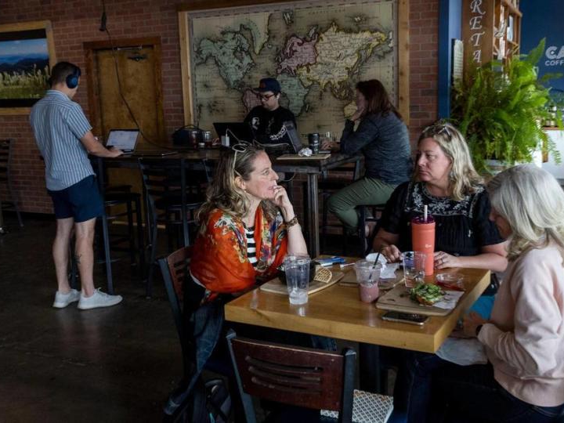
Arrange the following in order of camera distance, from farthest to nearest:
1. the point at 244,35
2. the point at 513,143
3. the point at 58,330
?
1. the point at 244,35
2. the point at 513,143
3. the point at 58,330

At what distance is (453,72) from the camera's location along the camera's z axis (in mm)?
5408

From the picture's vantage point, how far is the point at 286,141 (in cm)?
491

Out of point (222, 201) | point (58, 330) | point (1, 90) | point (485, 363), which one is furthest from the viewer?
point (1, 90)

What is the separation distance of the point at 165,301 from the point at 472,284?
281cm

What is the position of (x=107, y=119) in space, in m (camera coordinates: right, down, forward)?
(-2.00, -1.06, 7.15)

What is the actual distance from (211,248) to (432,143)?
1062mm

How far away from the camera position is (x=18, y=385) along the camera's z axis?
3263mm

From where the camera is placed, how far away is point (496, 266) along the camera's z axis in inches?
97.7

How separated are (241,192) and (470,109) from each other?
346 centimetres

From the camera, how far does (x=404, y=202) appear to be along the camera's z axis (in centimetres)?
273

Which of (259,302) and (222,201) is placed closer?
(259,302)

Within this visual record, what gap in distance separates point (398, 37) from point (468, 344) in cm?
409

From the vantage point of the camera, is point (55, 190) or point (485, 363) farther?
point (55, 190)

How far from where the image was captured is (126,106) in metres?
7.03

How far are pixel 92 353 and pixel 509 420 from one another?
258cm

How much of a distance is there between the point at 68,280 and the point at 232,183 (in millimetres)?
2756

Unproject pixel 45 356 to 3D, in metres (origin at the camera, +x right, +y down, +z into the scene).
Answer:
(-1.36, 0.84, 3.60)

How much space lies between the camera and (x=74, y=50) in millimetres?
7146

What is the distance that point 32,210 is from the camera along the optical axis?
788cm

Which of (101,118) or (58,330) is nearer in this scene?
(58,330)

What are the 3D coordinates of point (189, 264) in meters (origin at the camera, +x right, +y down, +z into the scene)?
(-0.38, 0.21, 2.50)

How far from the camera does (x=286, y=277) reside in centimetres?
205
